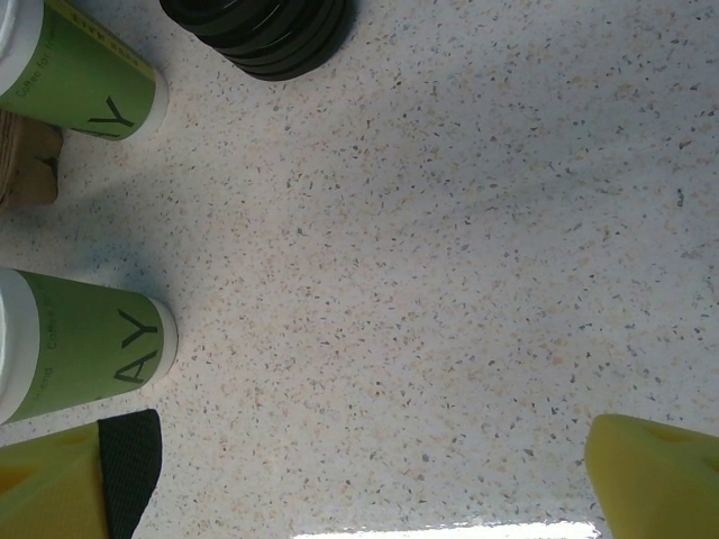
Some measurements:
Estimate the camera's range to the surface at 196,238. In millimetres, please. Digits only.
296
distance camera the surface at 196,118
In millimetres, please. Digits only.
308
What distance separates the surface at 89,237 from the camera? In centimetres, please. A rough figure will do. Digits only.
34
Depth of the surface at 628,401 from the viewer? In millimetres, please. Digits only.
190
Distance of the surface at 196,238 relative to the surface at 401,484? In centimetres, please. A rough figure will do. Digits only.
20
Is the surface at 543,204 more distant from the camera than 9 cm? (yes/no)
Yes
